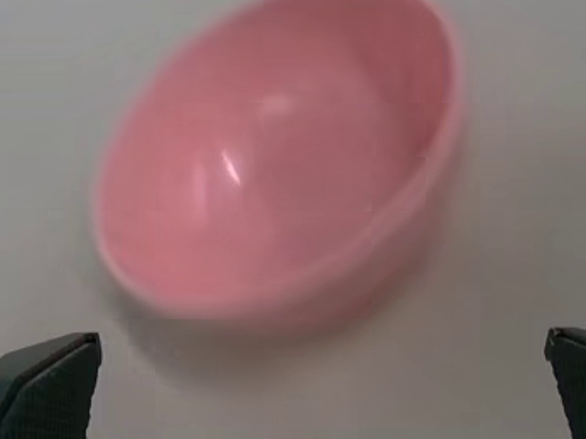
The point at <392, 319> vs the point at <102, 198>: is the first one farther from the camera? Answer yes or no.
Answer:
no
Find which of the point at <235, 140> and the point at <32, 424> lies farther from the camera.
Answer:
the point at <235, 140>
Is the point at <257, 233> or the point at <49, 392> the nearer one?
Answer:
the point at <49, 392>
From the camera, how far is the point at <76, 338> in cm?
Answer:
approximately 9 cm
How far do you reckon the point at <76, 338> is from the point at <392, 319> in cm?
Answer:
approximately 14 cm
Not the pixel distance, the real one: how far is the point at <235, 140> from the point at <102, 198> in cm?
Answer:
approximately 6 cm
How far is the point at <49, 392> located from the point at <257, 233> in cm?
Answer:
approximately 19 cm
